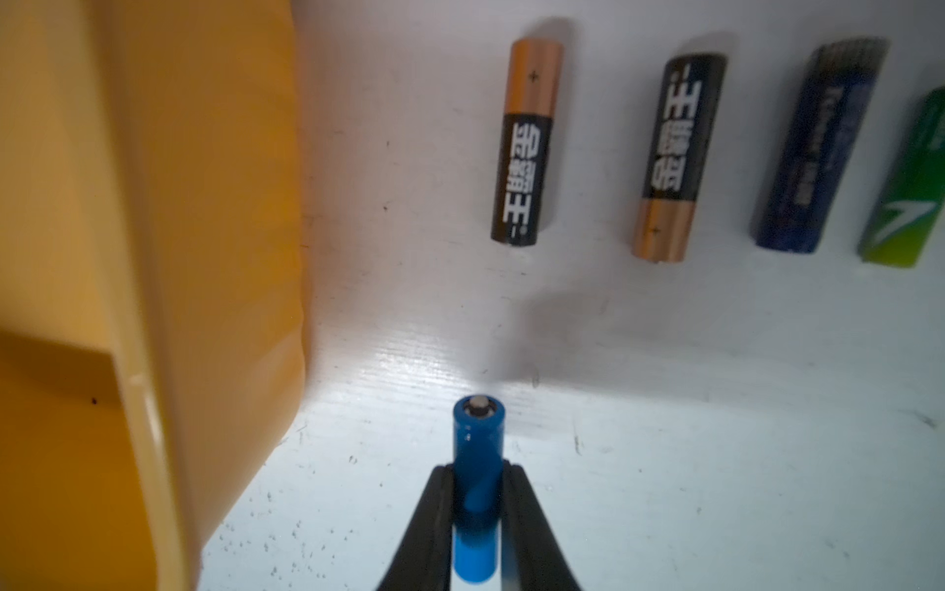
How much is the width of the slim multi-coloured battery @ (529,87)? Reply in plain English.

Edge to edge, the slim multi-coloured battery @ (529,87) spans 1.2 cm.

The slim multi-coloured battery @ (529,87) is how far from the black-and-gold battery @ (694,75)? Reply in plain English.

The vector from the black-and-gold battery @ (694,75) to the slim multi-coloured battery @ (529,87) has a length of 3.9 cm.

